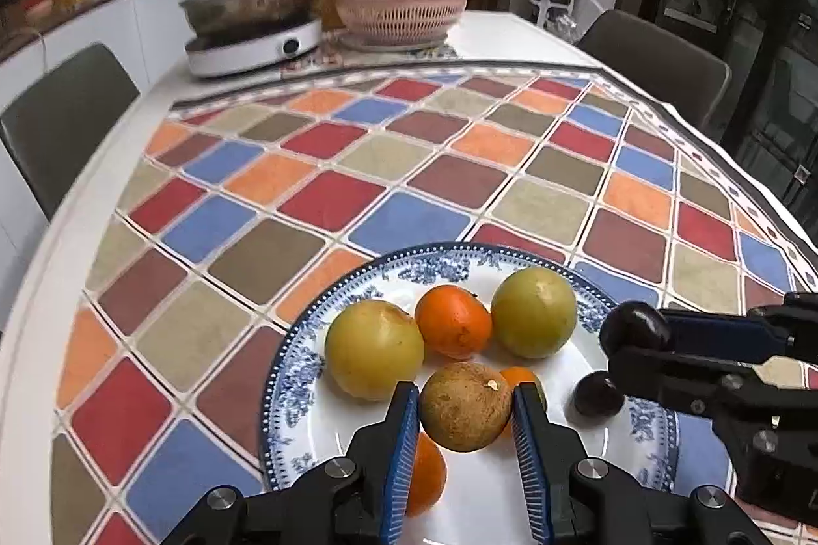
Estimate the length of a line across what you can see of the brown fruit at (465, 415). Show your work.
True size ~ 2.6 cm
Opposite edges: (463, 451), (468, 362)
Size in pixels = sqrt((468 - 463)**2 + (451 - 362)**2) = 89 px
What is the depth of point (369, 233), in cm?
28.0
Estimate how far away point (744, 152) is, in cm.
115.7
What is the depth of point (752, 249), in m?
0.327
